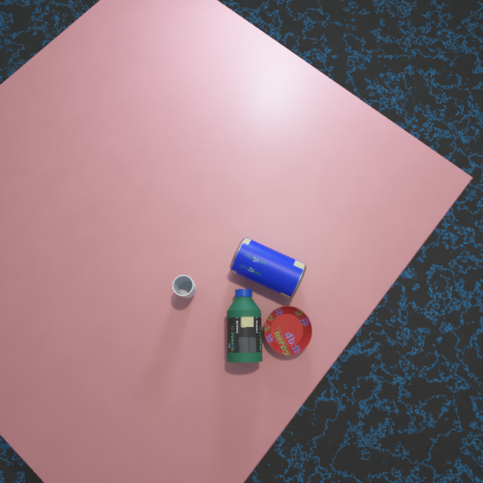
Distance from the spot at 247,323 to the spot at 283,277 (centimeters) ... 9.7
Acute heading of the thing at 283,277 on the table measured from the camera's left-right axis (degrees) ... 25
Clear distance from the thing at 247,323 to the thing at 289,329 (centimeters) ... 0.5
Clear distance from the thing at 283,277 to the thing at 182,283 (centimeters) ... 6.8
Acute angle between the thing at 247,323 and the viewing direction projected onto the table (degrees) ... 1
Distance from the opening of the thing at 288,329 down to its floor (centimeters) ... 2.0
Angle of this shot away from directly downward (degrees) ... 15
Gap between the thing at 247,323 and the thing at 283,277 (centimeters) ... 1.4
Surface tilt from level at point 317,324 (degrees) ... 0
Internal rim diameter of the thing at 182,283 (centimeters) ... 3.2
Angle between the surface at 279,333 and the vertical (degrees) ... 90
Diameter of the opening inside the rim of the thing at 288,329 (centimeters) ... 8.0
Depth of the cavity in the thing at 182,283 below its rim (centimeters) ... 5.3
